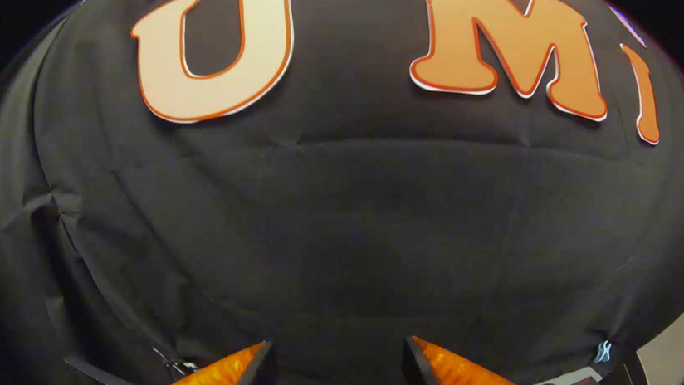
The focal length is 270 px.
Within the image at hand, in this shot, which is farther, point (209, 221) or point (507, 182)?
point (209, 221)

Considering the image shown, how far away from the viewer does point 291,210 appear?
398 mm

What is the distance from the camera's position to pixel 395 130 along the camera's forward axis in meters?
0.339

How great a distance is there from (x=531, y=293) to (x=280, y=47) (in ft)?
2.191

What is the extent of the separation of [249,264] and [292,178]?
0.679 ft

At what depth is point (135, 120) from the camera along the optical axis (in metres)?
0.348

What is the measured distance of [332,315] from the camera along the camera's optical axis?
1.498ft

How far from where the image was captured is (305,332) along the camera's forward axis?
46.3 cm

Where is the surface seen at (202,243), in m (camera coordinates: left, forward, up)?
(0.261, 0.441, -0.099)

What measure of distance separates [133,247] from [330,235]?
18.07 inches

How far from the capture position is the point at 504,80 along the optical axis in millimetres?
288

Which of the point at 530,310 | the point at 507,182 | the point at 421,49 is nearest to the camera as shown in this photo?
the point at 421,49

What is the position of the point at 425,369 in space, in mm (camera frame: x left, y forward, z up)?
(-38, 89, -88)

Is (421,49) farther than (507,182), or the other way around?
(507,182)

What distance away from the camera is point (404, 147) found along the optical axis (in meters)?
0.347

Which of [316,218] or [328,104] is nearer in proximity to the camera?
[328,104]

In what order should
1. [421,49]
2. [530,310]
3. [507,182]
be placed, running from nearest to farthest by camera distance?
[421,49], [507,182], [530,310]

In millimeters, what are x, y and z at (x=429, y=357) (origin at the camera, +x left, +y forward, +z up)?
(-44, 101, -90)

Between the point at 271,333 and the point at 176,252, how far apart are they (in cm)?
27.7

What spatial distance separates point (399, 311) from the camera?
17.62 inches

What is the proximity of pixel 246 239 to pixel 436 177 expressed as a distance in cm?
32.3

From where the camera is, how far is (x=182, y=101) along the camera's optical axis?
0.334 metres

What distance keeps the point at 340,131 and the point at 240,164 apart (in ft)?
0.510
